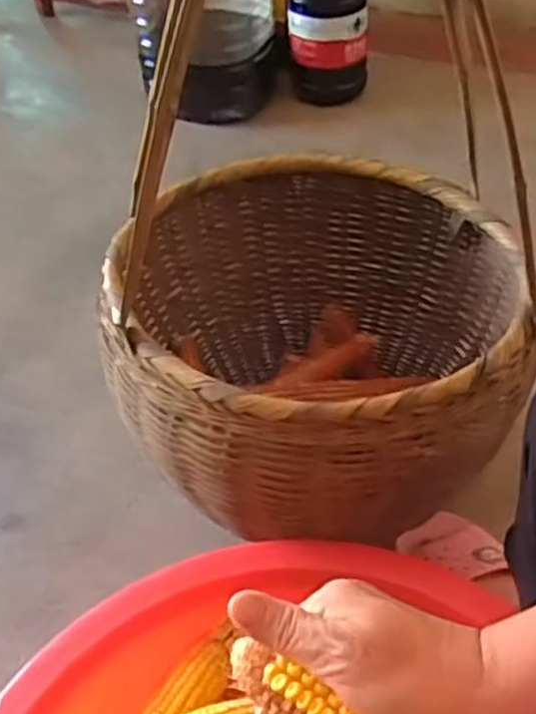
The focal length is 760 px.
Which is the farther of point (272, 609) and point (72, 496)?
point (72, 496)

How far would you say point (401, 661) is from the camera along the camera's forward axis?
1.008 ft

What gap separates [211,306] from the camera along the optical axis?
0.928m

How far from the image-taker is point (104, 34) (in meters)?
1.768

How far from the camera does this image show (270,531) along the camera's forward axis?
26.80 inches

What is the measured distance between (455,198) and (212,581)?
1.451ft

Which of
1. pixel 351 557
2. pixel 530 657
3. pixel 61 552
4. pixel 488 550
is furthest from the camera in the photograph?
pixel 61 552

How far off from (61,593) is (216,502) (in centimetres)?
27.0

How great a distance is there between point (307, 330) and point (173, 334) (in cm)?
18.4

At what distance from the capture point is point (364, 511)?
63.3 centimetres

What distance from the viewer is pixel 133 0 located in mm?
1375

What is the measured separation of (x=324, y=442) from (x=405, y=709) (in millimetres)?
286

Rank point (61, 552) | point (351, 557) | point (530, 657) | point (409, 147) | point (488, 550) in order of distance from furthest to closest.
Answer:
point (409, 147), point (61, 552), point (488, 550), point (351, 557), point (530, 657)

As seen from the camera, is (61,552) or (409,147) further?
(409,147)

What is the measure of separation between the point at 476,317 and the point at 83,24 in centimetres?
136.0

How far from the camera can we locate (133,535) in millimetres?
861

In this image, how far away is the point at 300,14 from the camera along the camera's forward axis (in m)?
1.395

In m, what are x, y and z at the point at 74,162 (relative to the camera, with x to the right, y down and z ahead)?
(-0.349, -0.351, 1.441)

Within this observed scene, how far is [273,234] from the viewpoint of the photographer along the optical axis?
0.915 m

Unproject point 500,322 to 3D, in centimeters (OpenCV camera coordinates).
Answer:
(25.4, -3.5, 81.4)

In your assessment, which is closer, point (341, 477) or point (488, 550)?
point (341, 477)

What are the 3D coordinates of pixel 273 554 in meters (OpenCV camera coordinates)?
(0.007, 0.176, 0.658)

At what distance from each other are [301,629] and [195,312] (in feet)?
2.051
